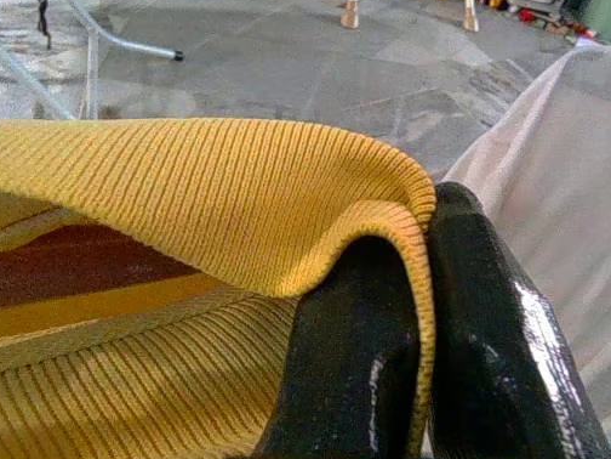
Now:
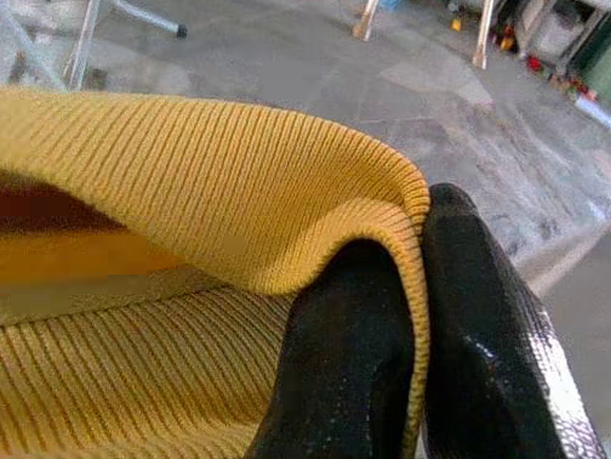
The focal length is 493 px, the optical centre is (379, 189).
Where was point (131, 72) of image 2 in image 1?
[139, 103]
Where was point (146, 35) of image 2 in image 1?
[145, 67]
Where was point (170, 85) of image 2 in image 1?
[178, 109]
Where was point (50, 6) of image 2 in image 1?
[54, 58]
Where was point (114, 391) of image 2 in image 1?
on the gripper
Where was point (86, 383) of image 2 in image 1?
on the gripper
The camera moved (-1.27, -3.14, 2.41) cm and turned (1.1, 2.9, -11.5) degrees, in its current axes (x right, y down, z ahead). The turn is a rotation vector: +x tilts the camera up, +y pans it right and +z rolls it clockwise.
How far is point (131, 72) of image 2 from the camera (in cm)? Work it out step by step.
In image 1: (139, 103)
Lens distortion: small
Corrected for the turn = (139, 103) rotated by (-1.1, -2.9, 11.5) degrees = (130, 61)
Parallax in y = 61 − 72 = -11 px
Pixels from centre = 61 − 189 = -128 px
Depth = (focal length × move down − pixels from centre × move ahead) ÷ parallax = (493 × (-3.14) − (-128) × 2.41) ÷ (-11) = (-1548.02 − (-308.48)) ÷ (-11) = -1239.54 ÷ (-11) = 112.7 cm
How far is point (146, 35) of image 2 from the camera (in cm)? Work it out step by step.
In image 1: (145, 67)
Lens distortion: small
Corrected for the turn = (145, 67) rotated by (-1.1, -2.9, 11.5) degrees = (144, 27)
Parallax in y = 27 − 35 = -8 px, too small to triangulate
Depth ≈ 121.3 cm
